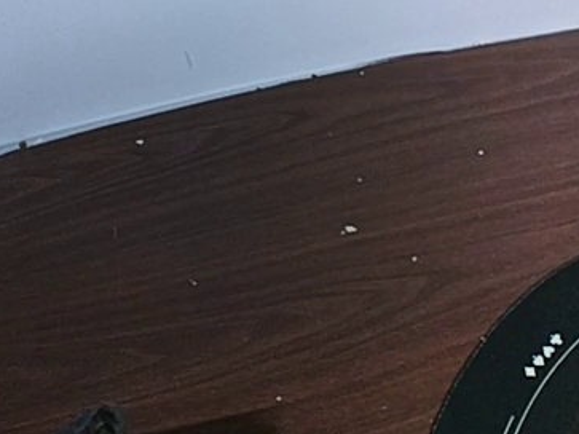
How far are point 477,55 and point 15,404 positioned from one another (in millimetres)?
531

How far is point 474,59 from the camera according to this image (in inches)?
19.98

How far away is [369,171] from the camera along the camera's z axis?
44.4cm

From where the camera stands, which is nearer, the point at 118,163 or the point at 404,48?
the point at 118,163

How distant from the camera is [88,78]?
477mm

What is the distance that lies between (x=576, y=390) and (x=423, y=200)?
0.629ft

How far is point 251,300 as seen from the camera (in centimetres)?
39.1

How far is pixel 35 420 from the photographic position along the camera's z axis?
0.35 metres

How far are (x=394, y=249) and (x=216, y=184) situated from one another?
0.522 ft

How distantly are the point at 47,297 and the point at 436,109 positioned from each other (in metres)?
0.38

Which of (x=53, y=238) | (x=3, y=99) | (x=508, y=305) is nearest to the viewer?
(x=508, y=305)

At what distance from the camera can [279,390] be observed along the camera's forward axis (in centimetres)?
35.4

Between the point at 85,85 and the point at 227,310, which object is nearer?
the point at 227,310

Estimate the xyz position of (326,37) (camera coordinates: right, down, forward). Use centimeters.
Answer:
(3.4, -17.2, 49.3)

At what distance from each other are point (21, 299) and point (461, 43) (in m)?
0.49

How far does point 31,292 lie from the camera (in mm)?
409

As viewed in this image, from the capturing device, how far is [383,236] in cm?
41.0

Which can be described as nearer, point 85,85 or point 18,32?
point 18,32

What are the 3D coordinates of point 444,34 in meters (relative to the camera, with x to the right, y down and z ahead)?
(0.158, -0.187, 0.512)

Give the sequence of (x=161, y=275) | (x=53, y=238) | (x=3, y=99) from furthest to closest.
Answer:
(x=3, y=99) → (x=53, y=238) → (x=161, y=275)

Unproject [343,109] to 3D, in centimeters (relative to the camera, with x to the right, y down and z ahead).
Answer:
(5.0, -9.9, 48.5)

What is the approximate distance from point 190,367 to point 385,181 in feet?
0.70

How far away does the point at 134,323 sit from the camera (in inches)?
15.32
